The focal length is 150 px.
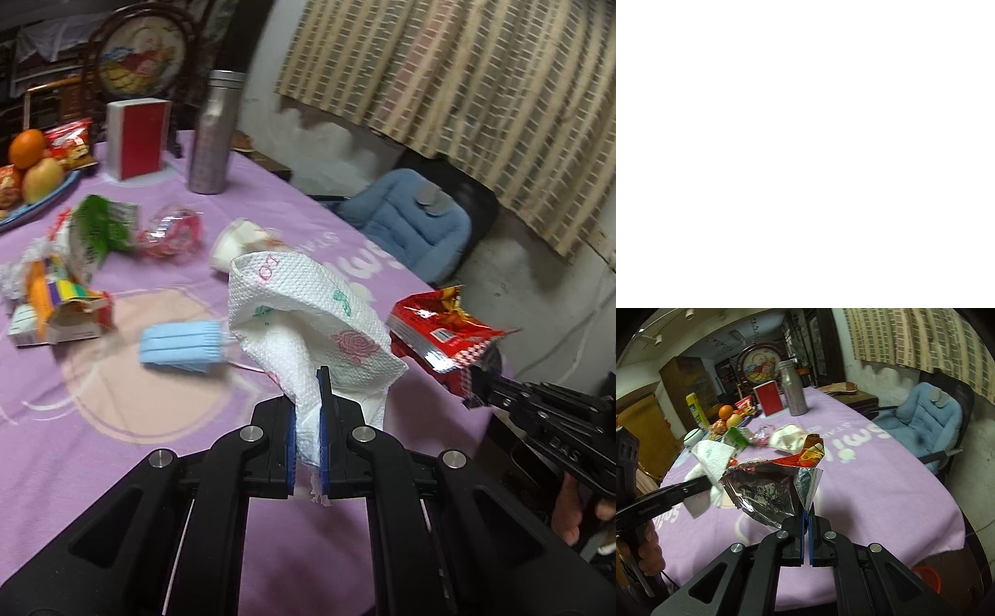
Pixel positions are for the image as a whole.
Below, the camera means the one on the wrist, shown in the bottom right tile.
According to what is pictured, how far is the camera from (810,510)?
4.15 inches

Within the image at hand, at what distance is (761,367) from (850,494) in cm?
69.2

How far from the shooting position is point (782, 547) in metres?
0.073

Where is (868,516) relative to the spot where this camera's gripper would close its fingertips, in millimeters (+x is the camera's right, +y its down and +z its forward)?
(86, 29, 54)

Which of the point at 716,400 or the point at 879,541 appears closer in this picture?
the point at 879,541

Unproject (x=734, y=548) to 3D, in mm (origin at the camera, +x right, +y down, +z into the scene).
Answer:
(-38, 42, 63)

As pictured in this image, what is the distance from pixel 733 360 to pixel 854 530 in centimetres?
548.0

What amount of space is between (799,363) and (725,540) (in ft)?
10.533

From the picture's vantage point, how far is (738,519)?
0.237m

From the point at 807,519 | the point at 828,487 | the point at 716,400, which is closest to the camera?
the point at 807,519

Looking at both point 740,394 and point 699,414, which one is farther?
point 740,394

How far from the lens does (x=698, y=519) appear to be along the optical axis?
256 millimetres

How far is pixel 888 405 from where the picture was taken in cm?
109.7

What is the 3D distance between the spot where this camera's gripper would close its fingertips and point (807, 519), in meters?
0.030

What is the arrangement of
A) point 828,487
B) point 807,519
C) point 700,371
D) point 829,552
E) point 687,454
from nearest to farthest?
point 829,552
point 807,519
point 828,487
point 687,454
point 700,371

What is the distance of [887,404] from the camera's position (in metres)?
1.107

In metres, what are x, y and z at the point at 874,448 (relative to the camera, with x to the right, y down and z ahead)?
(0.140, -0.043, 0.275)

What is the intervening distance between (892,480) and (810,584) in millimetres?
198

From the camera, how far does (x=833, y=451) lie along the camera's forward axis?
1.015 feet

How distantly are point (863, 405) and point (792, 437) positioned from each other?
3.858 feet

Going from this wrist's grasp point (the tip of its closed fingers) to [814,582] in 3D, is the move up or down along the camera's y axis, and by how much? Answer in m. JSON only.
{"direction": "down", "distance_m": 0.099}

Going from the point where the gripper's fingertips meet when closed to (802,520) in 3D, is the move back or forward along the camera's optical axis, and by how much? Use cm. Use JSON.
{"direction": "back", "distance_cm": 3.4}

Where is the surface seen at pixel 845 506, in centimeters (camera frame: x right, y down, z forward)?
(5.9, 5.5, 20.7)

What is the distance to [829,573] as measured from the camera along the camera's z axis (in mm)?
140

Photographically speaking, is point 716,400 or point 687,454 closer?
point 687,454

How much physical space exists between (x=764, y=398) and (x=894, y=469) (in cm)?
55.5

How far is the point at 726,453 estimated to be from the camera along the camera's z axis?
15.5 centimetres
